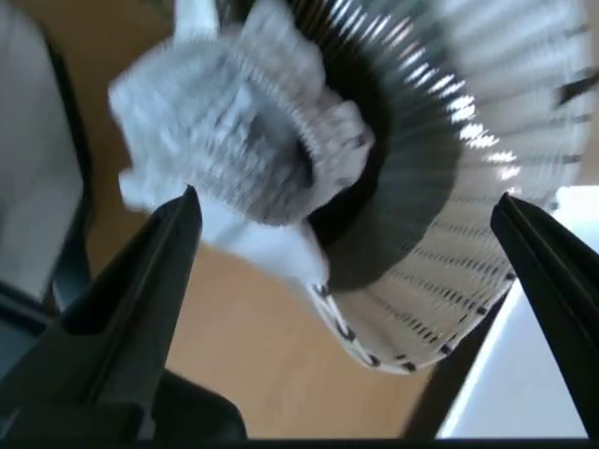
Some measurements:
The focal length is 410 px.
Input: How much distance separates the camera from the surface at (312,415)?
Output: 81.6 cm
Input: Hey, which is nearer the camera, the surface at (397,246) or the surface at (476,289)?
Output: The surface at (476,289)
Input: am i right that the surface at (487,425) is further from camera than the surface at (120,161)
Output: Yes
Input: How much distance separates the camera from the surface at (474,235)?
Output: 41.9 cm
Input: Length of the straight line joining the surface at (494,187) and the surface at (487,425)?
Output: 59.8 cm
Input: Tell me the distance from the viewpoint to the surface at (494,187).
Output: 42.0 cm
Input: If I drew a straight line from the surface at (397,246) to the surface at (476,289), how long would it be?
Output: 15.4 cm
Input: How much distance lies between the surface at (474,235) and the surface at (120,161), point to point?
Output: 50.7 cm
